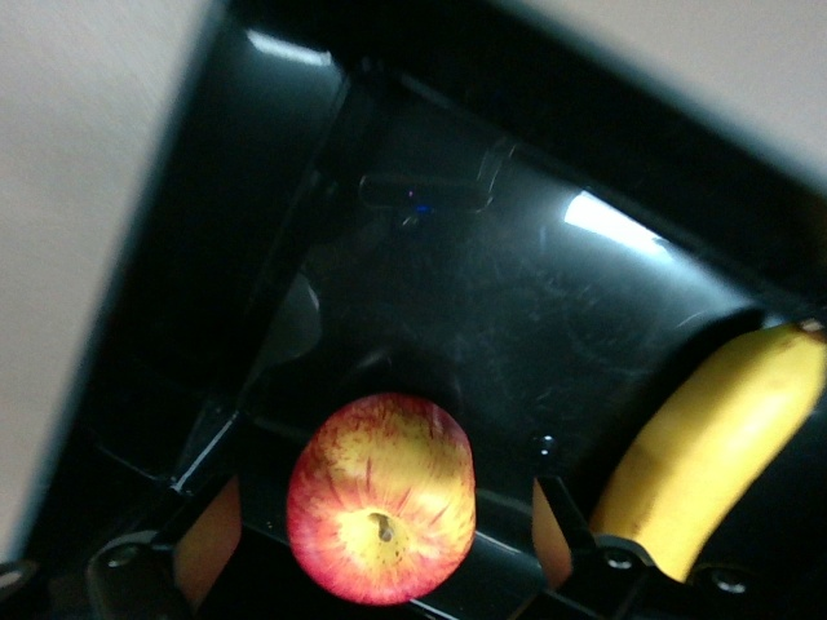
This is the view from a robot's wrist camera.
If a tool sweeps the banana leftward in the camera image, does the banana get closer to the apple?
yes
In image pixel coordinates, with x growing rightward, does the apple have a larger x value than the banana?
no
